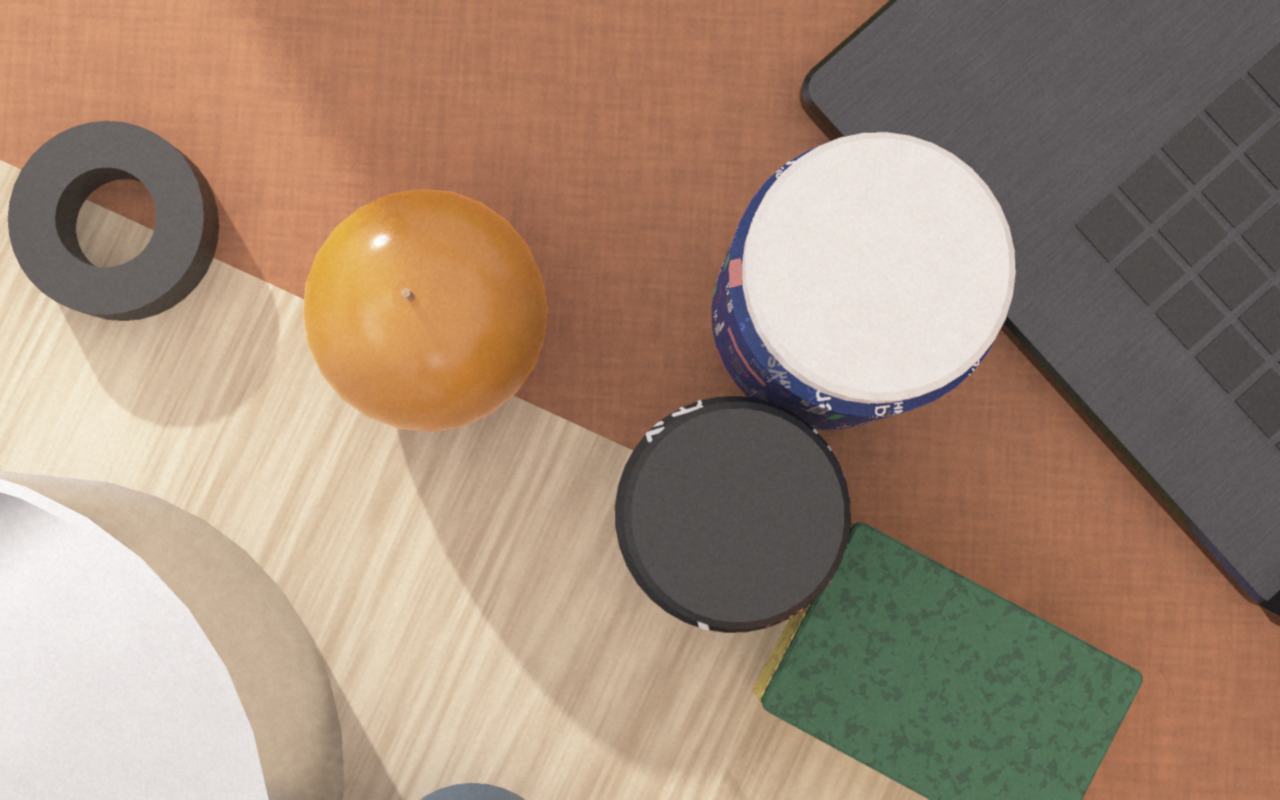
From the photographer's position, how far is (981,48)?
19.95 inches

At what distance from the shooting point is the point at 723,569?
409 mm

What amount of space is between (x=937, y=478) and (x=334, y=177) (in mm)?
222

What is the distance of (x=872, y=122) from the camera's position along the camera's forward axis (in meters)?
0.51

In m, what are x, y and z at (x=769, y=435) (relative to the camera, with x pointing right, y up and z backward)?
(0.034, -0.009, -0.411)

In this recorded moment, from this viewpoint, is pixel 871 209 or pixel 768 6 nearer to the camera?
pixel 871 209

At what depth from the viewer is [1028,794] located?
46.9 centimetres

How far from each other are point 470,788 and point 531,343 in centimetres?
14.4

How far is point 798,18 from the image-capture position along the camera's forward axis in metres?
0.52

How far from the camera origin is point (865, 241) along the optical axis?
1.300ft

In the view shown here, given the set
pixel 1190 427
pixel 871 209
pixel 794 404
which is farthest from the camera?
pixel 1190 427

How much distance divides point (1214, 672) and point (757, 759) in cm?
15.2

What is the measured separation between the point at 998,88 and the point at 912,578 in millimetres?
162

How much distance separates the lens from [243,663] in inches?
16.09

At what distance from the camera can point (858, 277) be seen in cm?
39.6

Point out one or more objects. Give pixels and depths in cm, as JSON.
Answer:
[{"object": "jar", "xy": [732, 514], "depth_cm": 41.0}]

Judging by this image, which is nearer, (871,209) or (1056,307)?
(871,209)

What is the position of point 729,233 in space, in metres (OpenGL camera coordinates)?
(0.030, 0.055, -0.515)
